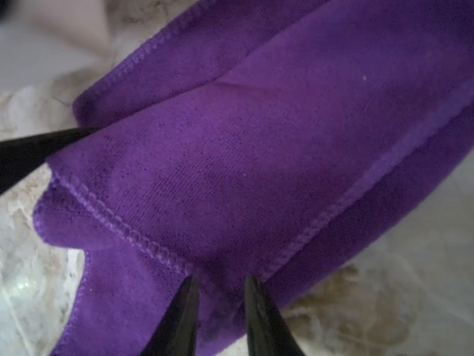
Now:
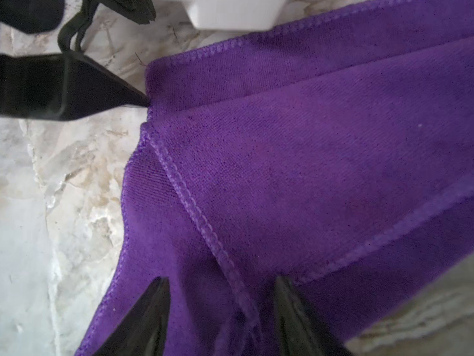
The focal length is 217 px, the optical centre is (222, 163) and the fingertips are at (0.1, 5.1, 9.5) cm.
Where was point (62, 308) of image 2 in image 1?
[9, 288]
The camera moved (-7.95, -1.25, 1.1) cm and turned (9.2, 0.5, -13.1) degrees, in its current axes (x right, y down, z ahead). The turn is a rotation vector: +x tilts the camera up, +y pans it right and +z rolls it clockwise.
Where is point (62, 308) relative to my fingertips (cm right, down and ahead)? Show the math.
Match in image 1: (9, 288)
Lens distortion: small
Without the rotation = (9, 288) rotated by (-9.2, -0.5, 13.1) degrees = (-45, 280)
Parallax in x = -45 - 62 = -107 px
Pixels from centre = -45 - 222 = -267 px
Depth = (focal length * move right - pixels from centre * move ahead) / parallax = (217 * (-7.95) - (-267) * 1.1) / (-107) = (-1725.15 - (-293.7)) / (-107) = -1431.45 / (-107) = 13.4 cm
Right of the camera ~ -9.9 cm
Down from the camera ~ 8.3 cm
From the fingertips = (right, down, depth) - fingertips = (-9.9, 8.3, 13.4) - (0.1, 5.1, 9.5) = (-10.0, 3.2, 3.9) cm
If I closed now, would that point be between the fingertips? no
